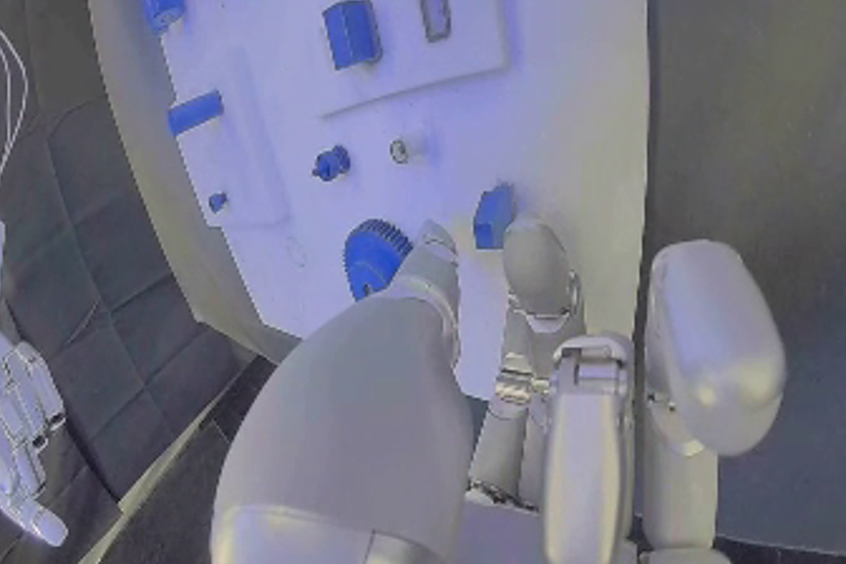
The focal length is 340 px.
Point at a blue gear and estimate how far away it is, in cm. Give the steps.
Position in the image: (376, 250)
Edges: (350, 288), (392, 225)
Apparent span = √((392 − 350)² + (288 − 225)²) = 76 px
Actual span ≈ 4.2 cm
Distance from the camera = focal length × actual span ÷ apparent span = 340 × 4.2 ÷ 76 = 18.8 cm
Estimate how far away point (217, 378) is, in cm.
121.7
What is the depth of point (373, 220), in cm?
19.1
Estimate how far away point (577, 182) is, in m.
0.128
